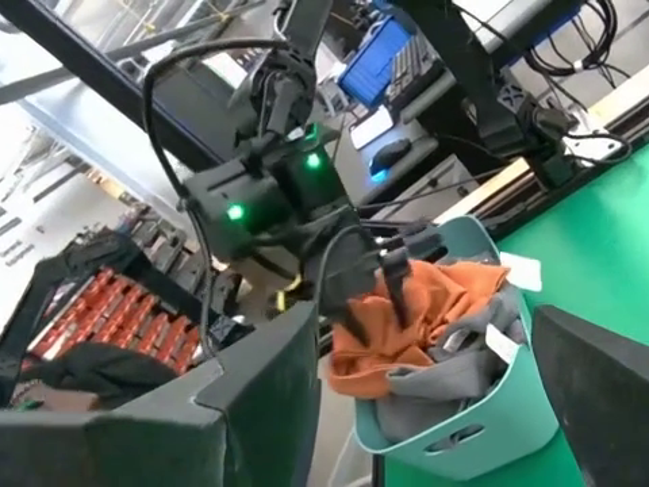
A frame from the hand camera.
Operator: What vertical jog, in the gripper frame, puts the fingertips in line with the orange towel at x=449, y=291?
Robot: 0.146 m down
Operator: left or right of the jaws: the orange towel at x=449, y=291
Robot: right
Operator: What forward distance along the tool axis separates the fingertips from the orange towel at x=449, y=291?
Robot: 0.310 m
